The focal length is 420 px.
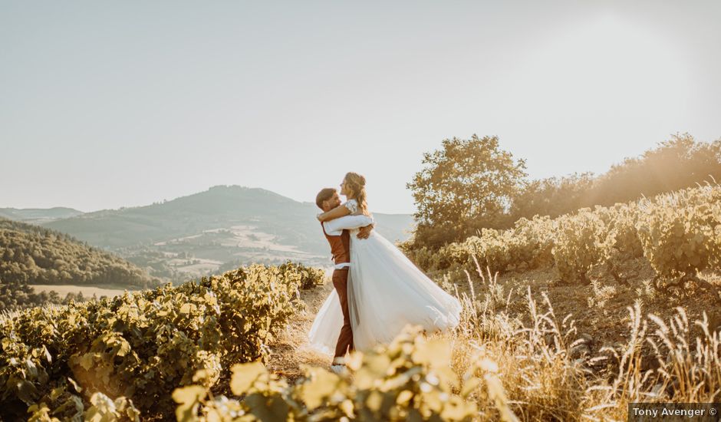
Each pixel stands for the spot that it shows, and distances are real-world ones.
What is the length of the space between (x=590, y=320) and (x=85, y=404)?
19.3 feet

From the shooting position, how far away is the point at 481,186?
2723 centimetres

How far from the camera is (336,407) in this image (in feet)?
4.34

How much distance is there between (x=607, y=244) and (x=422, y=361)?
736 cm

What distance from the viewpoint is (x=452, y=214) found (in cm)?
2677

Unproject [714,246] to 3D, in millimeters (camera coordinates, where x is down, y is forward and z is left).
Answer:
(432, 5031, -4288)

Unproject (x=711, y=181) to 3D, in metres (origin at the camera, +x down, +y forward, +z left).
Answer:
(-1.68, 23.67, -20.00)

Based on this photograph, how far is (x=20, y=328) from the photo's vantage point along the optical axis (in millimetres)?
5918

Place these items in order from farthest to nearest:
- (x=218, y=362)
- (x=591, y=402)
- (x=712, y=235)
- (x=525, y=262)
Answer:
(x=525, y=262) → (x=712, y=235) → (x=218, y=362) → (x=591, y=402)

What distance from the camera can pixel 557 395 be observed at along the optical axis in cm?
321

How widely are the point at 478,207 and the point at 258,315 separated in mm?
23093

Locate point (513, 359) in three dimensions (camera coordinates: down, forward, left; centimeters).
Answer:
(132, 369, -136)

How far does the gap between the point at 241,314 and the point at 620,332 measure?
451 cm

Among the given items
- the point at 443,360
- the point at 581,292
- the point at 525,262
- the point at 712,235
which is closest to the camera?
the point at 443,360

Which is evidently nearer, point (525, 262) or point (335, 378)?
point (335, 378)

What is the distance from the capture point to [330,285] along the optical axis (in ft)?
54.1

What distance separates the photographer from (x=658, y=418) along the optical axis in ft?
9.20

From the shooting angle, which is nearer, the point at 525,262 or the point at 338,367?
the point at 338,367

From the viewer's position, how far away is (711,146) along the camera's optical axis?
2548 cm

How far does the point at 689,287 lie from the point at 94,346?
284 inches

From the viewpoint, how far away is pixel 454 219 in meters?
26.6

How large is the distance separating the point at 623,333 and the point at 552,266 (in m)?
5.85

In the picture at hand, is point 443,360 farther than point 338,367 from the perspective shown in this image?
No
